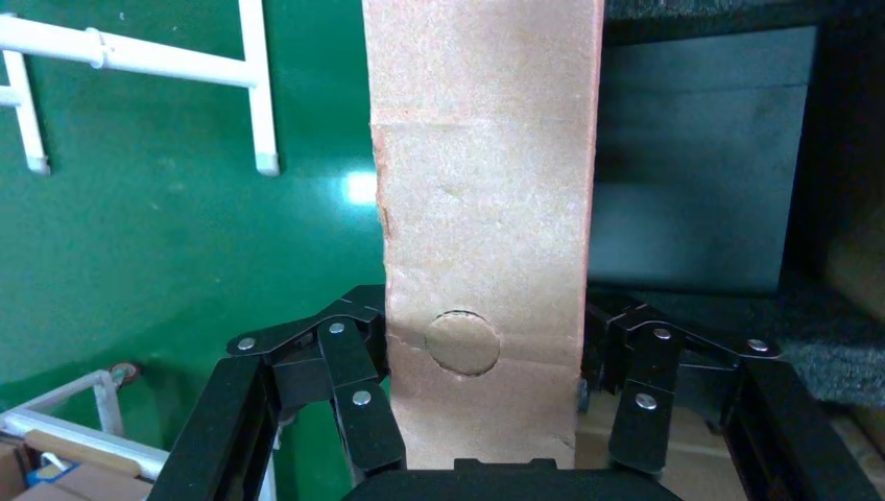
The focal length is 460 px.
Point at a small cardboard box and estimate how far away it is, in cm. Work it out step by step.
Pixel: (484, 261)
Edges: (384, 234), (589, 234)
Size in pixels = 589 - 384 = 205 px
True size ≈ 5.3 cm
Distance from the camera = focal length · true size / size in pixels = 460 · 5.3 / 205 = 11.9 cm
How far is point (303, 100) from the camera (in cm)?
139.9
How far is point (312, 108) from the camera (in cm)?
139.5
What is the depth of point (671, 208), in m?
0.388
